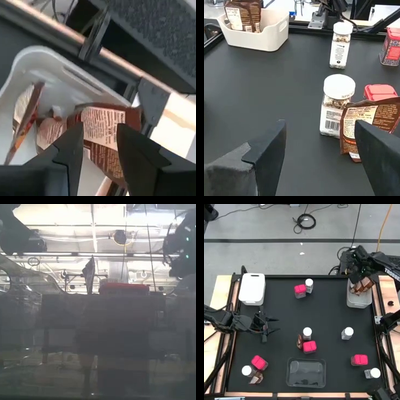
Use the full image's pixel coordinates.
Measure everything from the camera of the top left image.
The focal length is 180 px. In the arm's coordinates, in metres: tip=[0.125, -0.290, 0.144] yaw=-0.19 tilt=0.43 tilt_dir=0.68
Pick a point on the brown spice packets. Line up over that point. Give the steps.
Brown spice packets: pixel (97, 128)
Going straight down, the gripper lands at: (61, 108)
Error right in the image ~ 0.026 m
Error up in the image ~ -0.015 m
Image right, in the arm's axes = (cos(yaw), sin(yaw)) = (cos(-0.19), sin(-0.19)) = (0.982, -0.189)
Image up, in the arm's axes = (-sin(yaw), cos(yaw)) = (0.189, 0.982)
Move = error right * image right + error up * image up = 0.026 * (0.982, -0.189) + (-0.015) * (0.189, 0.982) = (0.023, -0.020) m
Target = tip + move = (0.125, -0.290) + (0.023, -0.020) = (0.148, -0.310) m
Distance to move = sqrt(0.023**2 + (-0.020)**2) = 0.030 m
Already lined up (within 0.02 m)? 0.030 >= 0.02, so no
